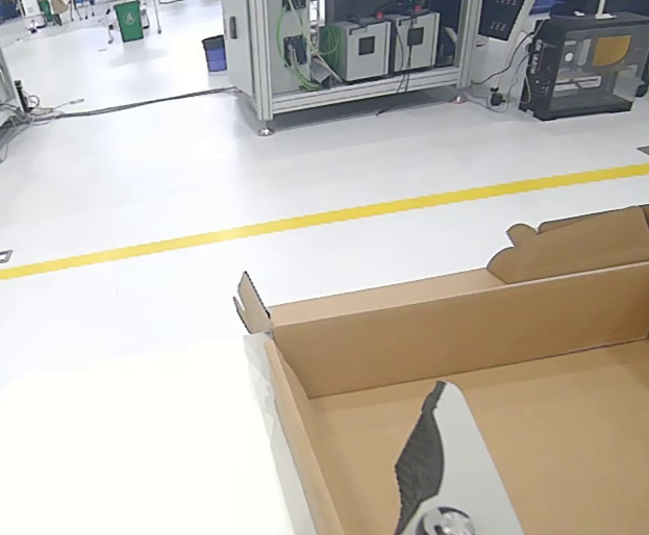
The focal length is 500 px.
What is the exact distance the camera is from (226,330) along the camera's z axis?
1.619m

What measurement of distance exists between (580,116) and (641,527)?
3.086 metres

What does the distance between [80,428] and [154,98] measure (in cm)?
407.5

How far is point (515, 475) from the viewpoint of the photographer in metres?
0.353

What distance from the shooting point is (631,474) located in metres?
0.357

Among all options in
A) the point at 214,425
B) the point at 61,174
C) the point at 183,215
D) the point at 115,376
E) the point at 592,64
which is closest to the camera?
the point at 214,425

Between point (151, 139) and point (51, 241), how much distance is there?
4.117ft

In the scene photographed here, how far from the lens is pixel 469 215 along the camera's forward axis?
2.211 metres

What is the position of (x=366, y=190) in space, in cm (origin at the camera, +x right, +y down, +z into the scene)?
(17.0, -32.9, 243.0)

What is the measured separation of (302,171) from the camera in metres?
2.655

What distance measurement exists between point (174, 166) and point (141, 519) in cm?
271.8

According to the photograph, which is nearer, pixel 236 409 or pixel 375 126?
pixel 236 409

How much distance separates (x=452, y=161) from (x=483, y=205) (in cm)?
44.4

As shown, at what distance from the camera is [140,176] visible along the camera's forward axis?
272.9 cm

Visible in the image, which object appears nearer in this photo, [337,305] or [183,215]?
[337,305]

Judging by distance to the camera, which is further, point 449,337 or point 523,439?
point 449,337

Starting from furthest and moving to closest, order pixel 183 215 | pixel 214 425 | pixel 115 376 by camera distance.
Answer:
pixel 183 215
pixel 115 376
pixel 214 425

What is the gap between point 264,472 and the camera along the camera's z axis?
1.144 feet

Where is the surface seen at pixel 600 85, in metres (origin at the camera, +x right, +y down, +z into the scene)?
(1.371, -0.905, 3.127)

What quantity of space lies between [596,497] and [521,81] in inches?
131.99

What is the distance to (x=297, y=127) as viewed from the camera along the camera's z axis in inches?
125.05

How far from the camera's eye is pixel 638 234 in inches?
19.22

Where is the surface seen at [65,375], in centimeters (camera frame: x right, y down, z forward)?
(-24.1, 9.8, 42.6)
